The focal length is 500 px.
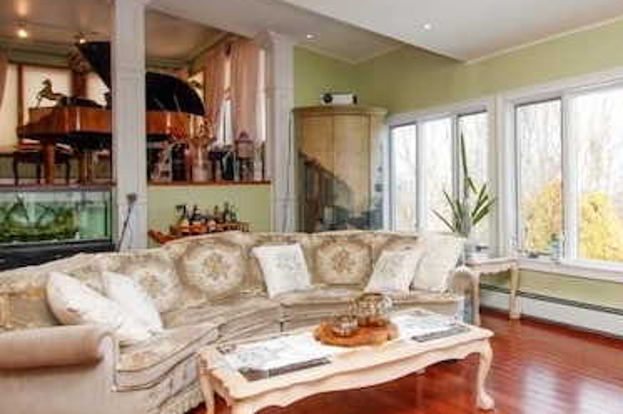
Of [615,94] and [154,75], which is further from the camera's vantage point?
[154,75]

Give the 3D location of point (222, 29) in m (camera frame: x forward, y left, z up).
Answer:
(6.73, 1.10, 2.31)

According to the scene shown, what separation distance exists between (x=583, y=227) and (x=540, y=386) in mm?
1976

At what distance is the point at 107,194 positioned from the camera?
5.77 m

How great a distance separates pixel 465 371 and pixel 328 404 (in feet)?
3.55

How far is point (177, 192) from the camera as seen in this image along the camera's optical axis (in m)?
6.14

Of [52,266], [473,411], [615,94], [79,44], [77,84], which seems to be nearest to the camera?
[473,411]

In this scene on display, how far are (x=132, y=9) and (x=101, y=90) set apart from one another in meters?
3.65

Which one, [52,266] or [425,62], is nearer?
[52,266]

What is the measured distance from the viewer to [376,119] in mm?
6286

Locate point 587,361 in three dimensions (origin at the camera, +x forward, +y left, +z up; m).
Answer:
(3.57, -2.09, -1.18)

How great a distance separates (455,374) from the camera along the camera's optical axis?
11.6ft

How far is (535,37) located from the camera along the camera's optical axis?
15.0ft

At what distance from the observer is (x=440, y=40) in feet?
16.2

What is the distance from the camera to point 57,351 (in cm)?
266

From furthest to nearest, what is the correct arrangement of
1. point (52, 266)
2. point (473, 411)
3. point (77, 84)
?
point (77, 84)
point (52, 266)
point (473, 411)

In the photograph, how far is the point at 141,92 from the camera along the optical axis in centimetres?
575

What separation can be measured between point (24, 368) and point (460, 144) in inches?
179

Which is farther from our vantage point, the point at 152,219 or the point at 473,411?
the point at 152,219

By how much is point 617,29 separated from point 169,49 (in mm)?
6885

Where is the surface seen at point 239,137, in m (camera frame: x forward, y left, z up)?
(6.98, 0.91, 0.94)

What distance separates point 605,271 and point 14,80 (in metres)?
8.55

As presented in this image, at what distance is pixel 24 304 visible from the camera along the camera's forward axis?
3.02 metres
